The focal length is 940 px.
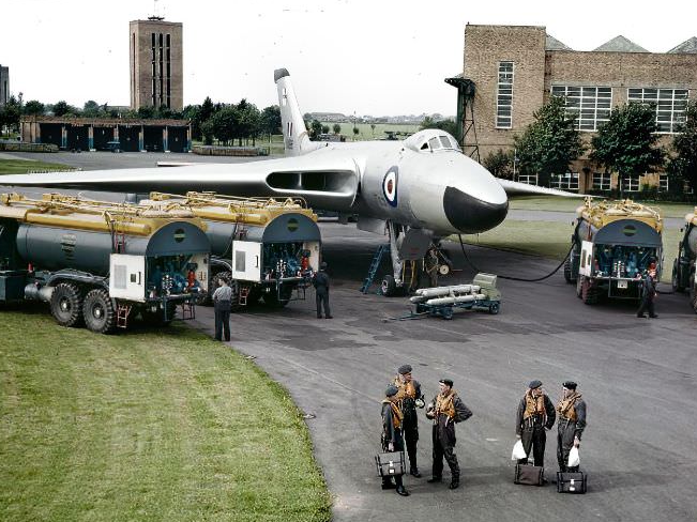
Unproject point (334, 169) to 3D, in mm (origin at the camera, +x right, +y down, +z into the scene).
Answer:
(-480, -3168, 32400)

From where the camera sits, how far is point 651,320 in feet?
86.5

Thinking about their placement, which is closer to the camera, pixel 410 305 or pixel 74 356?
pixel 74 356

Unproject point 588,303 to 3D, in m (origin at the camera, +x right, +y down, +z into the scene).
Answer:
(7.41, 1.31, 28.74)

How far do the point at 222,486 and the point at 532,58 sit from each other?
67.1 m

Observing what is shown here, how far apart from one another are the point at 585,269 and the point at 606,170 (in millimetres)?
48488

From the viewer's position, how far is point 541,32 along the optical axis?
74108 millimetres

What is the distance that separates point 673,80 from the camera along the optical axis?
74496 mm

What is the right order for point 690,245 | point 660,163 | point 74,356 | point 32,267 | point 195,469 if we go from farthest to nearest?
point 660,163 > point 690,245 > point 32,267 > point 74,356 > point 195,469

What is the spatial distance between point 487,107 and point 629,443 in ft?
208

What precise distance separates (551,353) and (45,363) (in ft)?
36.6

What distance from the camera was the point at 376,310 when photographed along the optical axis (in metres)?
26.8

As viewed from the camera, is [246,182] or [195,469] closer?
[195,469]

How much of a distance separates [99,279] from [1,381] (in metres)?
4.89

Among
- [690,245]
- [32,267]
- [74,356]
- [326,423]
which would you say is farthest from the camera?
[690,245]

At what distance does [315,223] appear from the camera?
26.4 m

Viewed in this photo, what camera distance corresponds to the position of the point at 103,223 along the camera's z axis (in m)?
22.2

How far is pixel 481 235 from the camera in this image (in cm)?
4753

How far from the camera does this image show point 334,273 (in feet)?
113

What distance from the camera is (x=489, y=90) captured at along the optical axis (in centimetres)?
7574

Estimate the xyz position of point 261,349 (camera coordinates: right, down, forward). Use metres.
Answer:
(-1.97, 2.01, 21.32)

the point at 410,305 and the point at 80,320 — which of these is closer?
the point at 80,320

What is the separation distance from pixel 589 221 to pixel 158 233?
47.4ft
